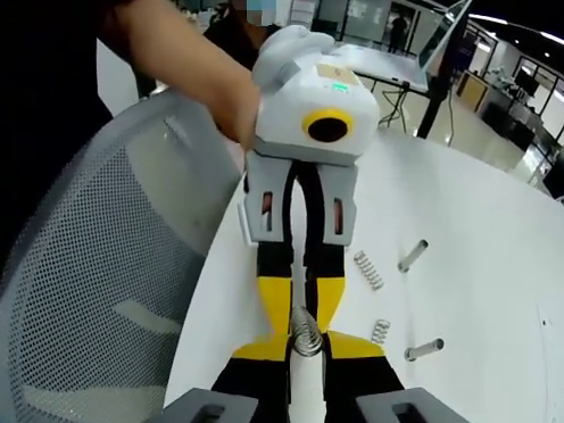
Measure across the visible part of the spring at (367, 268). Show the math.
Physical span ~ 5.1 cm
Edges: (357, 253), (380, 288)
Span in the image = sqrt((380 - 357)**2 + (288 - 253)**2) = 42 px
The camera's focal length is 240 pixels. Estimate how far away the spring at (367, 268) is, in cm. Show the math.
Distance = focal length * physical span / span in the image = 240 * 5.1 / 42 = 29.1 cm
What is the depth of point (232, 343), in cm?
21.9
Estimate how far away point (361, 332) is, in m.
0.241
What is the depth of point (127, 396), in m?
0.163
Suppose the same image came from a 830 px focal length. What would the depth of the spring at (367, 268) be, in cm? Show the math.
Distance = focal length * physical span / span in the image = 830 * 5.1 / 42 = 100.8 cm
